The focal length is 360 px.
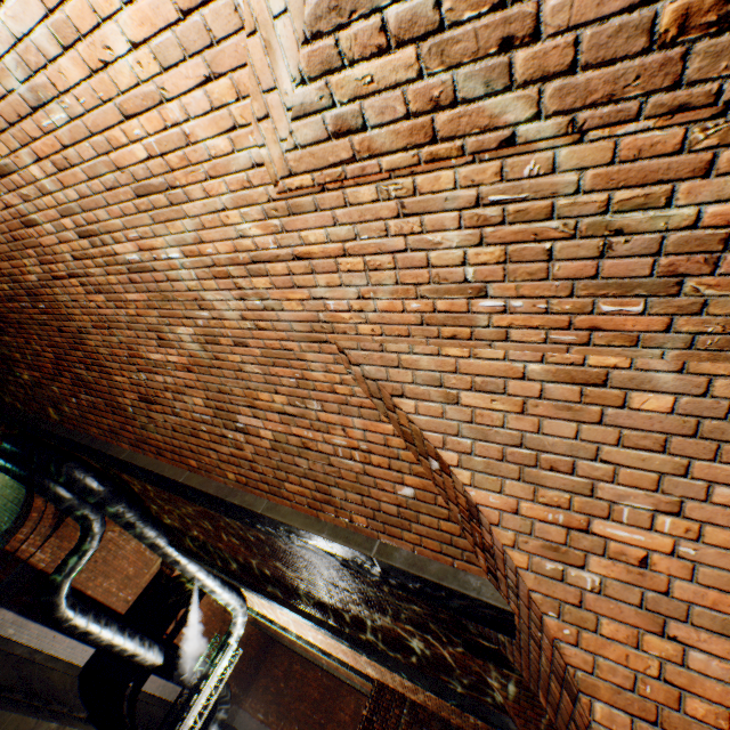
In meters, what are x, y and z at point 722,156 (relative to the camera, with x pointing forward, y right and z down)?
(0.98, 0.96, -0.56)

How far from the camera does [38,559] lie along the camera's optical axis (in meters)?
10.7

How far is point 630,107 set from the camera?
97cm

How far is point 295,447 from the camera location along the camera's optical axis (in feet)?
9.79

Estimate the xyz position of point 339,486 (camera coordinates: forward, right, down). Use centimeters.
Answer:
(294, -21, 98)

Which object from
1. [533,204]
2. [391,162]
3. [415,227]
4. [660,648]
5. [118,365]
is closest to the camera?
[533,204]

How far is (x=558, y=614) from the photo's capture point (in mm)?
1802

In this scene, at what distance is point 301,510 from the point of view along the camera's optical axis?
3.41 m

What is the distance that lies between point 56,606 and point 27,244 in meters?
10.6

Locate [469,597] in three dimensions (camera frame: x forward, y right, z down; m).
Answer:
(2.57, 0.73, 1.63)

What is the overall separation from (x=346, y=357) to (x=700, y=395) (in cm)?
159

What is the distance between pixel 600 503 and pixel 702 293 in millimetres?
999

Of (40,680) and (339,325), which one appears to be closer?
(339,325)

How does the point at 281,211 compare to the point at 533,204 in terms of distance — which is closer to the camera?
the point at 533,204

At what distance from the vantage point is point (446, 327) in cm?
174

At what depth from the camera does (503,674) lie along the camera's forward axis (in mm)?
4859

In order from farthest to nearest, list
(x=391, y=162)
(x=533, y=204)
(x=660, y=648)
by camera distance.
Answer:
(x=660, y=648), (x=391, y=162), (x=533, y=204)

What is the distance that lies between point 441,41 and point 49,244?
3.30 m

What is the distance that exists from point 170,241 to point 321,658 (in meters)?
18.3

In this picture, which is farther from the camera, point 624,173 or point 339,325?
point 339,325

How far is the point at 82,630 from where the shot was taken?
9.77 meters

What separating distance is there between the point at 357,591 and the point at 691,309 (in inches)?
242

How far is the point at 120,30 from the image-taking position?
139cm
